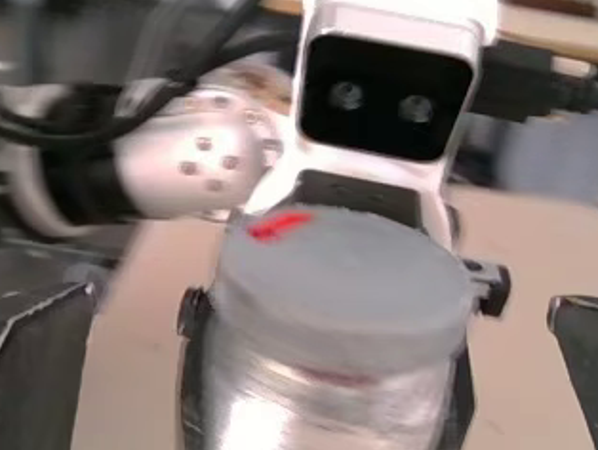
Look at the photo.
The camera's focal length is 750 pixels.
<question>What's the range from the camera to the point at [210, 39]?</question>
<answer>234 millimeters</answer>
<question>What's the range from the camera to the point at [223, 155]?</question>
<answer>293 millimeters</answer>
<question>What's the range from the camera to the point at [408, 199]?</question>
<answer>193 millimeters</answer>
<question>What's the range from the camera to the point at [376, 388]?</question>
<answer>122 millimeters</answer>
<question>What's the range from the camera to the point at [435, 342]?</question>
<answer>126 millimeters</answer>
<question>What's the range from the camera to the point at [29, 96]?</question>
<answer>309 millimeters</answer>
